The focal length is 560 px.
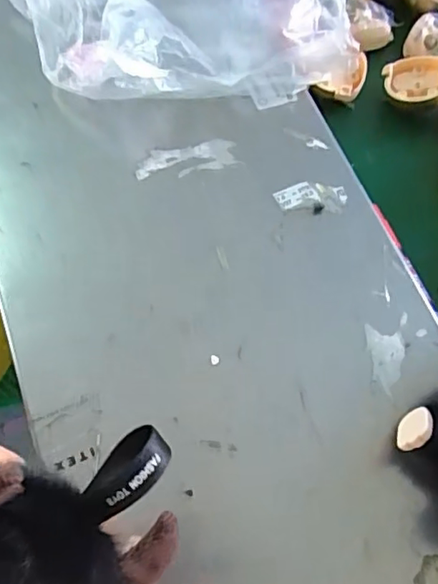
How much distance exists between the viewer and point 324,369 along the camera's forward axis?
31.6cm

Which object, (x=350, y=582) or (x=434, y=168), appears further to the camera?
(x=434, y=168)

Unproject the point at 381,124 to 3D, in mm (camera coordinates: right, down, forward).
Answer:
(127, -127, 442)

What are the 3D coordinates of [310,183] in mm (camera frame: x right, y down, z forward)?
(62, -70, 378)

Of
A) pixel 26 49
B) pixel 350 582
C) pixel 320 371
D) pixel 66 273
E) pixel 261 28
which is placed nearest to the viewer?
pixel 350 582

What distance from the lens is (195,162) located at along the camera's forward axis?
0.387 m

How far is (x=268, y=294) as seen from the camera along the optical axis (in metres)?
0.340

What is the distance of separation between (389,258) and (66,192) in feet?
0.704

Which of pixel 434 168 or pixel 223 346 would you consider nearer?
pixel 223 346

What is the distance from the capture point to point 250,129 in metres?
0.401

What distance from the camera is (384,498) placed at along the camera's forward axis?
11.12 inches

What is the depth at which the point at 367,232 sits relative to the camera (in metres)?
0.361

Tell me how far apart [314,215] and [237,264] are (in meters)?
0.063

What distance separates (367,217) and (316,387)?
0.406 feet

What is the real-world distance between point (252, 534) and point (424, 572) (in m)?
0.088

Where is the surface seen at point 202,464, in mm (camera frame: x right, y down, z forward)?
(-8, 92, 294)

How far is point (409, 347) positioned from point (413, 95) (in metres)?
0.212

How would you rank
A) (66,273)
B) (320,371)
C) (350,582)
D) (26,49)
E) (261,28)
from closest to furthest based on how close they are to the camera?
(350,582) < (320,371) < (66,273) < (261,28) < (26,49)

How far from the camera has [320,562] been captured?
0.884ft

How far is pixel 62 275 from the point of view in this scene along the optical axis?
1.160 feet

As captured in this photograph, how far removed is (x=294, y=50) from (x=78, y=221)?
0.621 ft

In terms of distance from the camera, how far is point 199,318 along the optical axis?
33.3 centimetres
